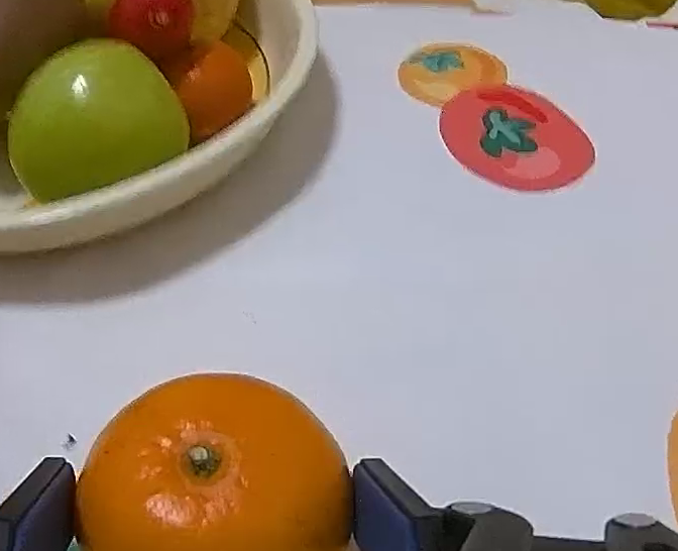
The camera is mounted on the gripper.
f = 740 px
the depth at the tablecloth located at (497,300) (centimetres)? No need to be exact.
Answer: Approximately 23 cm
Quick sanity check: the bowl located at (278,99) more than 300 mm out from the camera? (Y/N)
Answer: N
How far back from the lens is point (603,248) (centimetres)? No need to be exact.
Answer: Approximately 24 cm
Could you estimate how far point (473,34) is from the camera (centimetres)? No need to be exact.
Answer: Approximately 32 cm
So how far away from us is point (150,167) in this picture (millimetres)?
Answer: Approximately 218 mm
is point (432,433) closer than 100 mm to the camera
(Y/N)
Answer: N
